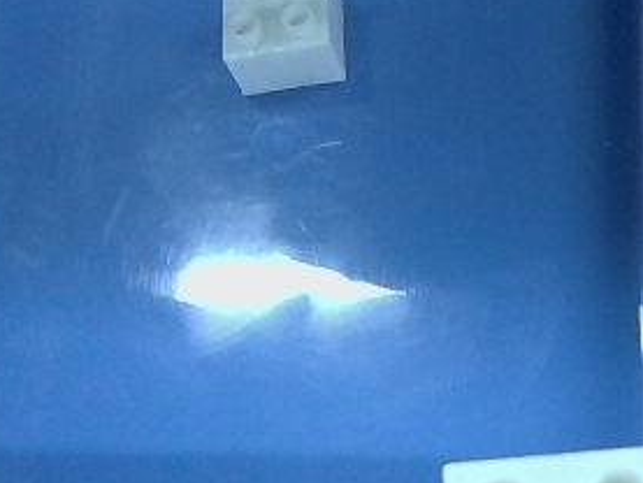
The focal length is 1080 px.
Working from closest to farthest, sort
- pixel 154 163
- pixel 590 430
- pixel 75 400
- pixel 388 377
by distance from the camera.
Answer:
pixel 590 430, pixel 388 377, pixel 75 400, pixel 154 163

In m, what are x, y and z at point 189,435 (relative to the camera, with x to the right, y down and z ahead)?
(-0.036, 0.053, 0.300)

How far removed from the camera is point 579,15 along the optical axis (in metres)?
0.324

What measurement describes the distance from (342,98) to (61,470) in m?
0.133

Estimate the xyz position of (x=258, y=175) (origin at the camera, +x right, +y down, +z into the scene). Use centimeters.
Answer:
(-1.8, -1.9, 33.0)

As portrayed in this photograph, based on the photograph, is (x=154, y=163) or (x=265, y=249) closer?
(x=265, y=249)

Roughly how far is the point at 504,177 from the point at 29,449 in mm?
153

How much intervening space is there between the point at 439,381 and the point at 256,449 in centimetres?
5.2

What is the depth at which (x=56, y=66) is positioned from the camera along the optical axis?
36.8 cm

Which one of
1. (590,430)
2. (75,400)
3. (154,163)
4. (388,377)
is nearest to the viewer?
(590,430)

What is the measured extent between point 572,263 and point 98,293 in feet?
0.451

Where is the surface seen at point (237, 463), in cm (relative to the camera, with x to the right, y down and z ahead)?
(-2.2, 5.9, 29.3)

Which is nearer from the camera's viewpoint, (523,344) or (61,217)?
(523,344)

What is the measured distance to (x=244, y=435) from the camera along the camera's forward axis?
29.6 centimetres

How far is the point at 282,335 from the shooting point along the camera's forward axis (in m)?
0.305

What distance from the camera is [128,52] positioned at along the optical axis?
1.189ft

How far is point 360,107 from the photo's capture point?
330mm

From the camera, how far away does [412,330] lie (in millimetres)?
295

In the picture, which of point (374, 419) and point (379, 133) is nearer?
point (374, 419)

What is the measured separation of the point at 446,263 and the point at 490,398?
42 mm

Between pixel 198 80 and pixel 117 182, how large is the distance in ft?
0.133

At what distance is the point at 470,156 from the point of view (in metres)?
0.313

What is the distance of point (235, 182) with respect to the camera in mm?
330
